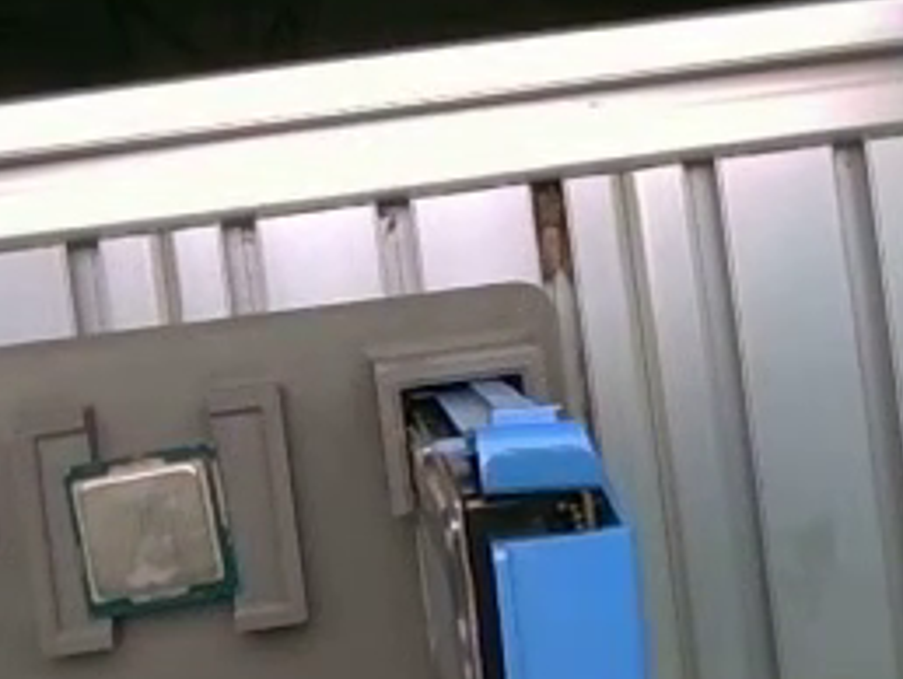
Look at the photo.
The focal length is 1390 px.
Which vertical line of a 3x3 composition grid lies closer to the square processor chip seen at x=148, y=516: right or left?
A. left
B. right
A
To keep the square processor chip seen at x=148, y=516 in view, which half of the photo should you cover, the right or left?
A. right
B. left
A
